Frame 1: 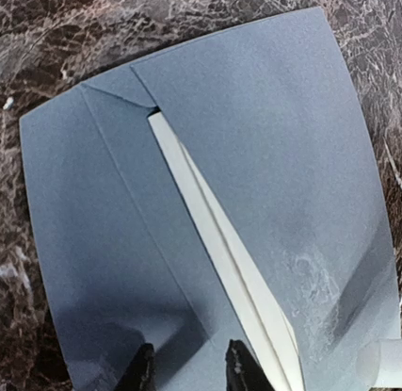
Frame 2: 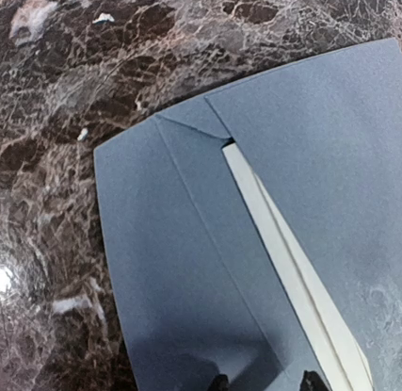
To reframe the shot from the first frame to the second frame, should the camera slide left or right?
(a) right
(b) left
b
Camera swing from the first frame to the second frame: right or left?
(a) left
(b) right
a
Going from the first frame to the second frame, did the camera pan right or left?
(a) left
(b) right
a
